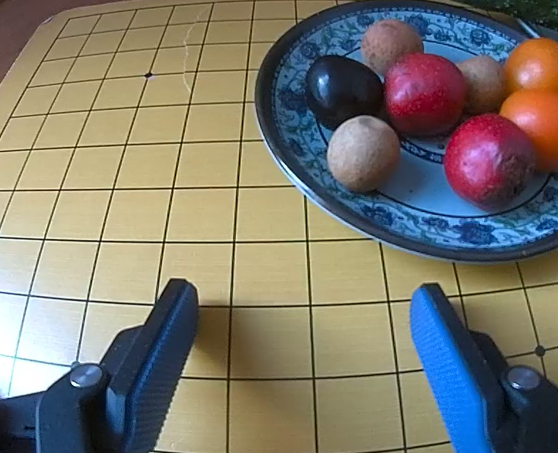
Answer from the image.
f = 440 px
quick q: the point at [370, 130] under 170 mm from the cam? True or false?
true
What's the depth of the point at [504, 329] in this frame? (in millimetres)
119 mm
distance from camera to the point at [180, 389]? (in millimetres)
115 mm
depth check: the point at [39, 69] beyond the point at [418, 217]? True or false?
true
Identify whichever of the point at [140, 406] and the point at [177, 394] lies farther from the camera.
the point at [177, 394]
How distant is the point at [140, 406] from the point at [418, 217]? (in millimetres)
100 mm
